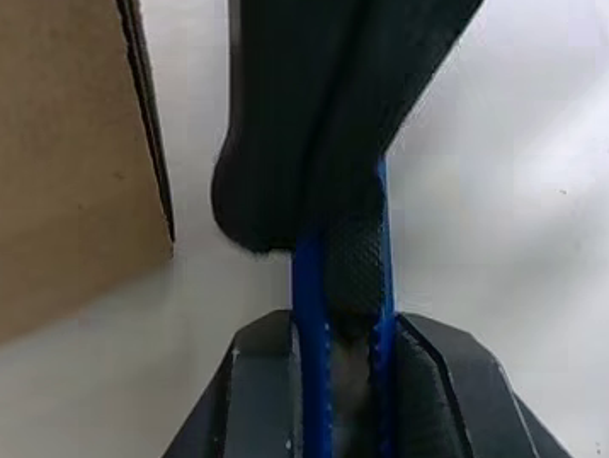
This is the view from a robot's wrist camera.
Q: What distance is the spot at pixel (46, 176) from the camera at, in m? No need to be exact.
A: 0.07
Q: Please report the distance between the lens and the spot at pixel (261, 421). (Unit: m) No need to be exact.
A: 0.07
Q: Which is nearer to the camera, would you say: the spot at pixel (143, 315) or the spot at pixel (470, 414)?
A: spot at pixel (470, 414)
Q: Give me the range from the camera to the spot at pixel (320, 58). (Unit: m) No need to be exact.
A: 0.07
